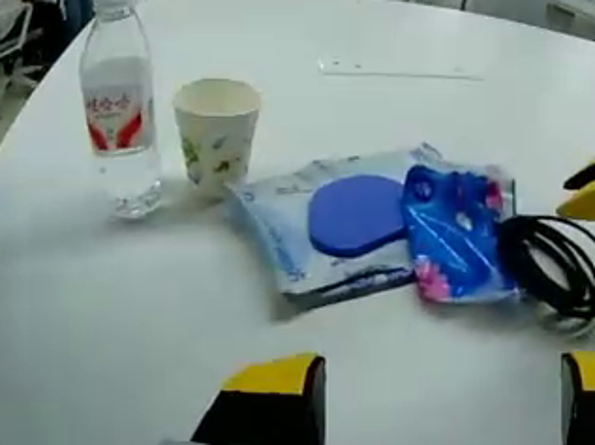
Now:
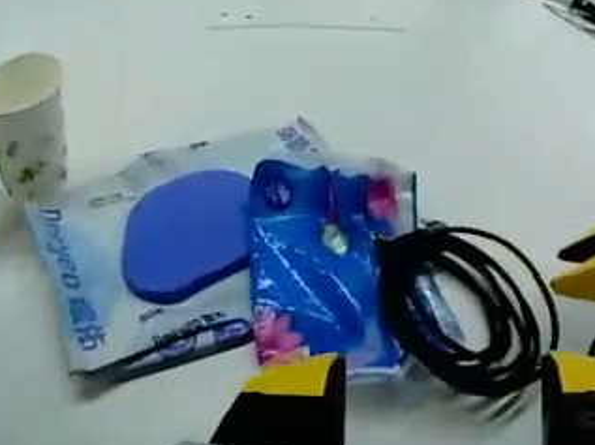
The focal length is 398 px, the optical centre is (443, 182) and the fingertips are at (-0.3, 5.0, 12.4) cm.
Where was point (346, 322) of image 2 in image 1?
[476, 269]
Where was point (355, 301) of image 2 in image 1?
[483, 257]
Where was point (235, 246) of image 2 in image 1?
[394, 223]
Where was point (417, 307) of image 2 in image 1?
[526, 260]
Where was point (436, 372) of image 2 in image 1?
[543, 299]
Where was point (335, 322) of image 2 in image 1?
[468, 269]
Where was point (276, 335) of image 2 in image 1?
[432, 275]
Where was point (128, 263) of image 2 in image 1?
[314, 231]
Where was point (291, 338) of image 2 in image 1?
[441, 278]
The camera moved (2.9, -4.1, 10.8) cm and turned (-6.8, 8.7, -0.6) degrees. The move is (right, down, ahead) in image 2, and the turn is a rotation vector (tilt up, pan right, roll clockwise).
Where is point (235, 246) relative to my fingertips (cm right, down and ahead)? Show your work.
Match in image 1: (394, 223)
Lens distortion: too large to triangulate
Depth by eye ~ 19.5 cm
Right of the camera ~ -11.4 cm
Down from the camera ~ 3.5 cm
Offset = (right, down, depth) - fingertips = (-11.4, 3.5, 19.5) - (-0.3, 5.0, 12.4) = (-11.1, -1.5, 7.1) cm
Between the fingers? no
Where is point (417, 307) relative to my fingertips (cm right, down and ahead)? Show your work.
Match in image 1: (526, 260)
Lens distortion: small
With the camera's turn undone = (526, 260) rotated by (6.8, -8.7, 0.6) degrees = (463, 211)
Shift in y = 211 - 307 = -96 px
Pixels from centre = 211 - 182 = 29 px
Depth = (focal length * move down - pixels from centre * move ahead) / shift = (398 * (-4.1) - 29 * 10.8) / (-96) = (-1631.8 - 313.2) / (-96) = -1945 / (-96) = 20.3 cm
Right of the camera ~ -1.4 cm
Down from the camera ~ 6.6 cm
Offset = (right, down, depth) - fingertips = (-1.4, 6.6, 20.3) - (-0.3, 5.0, 12.4) = (-1.1, 1.6, 7.9) cm
Between the fingers? no
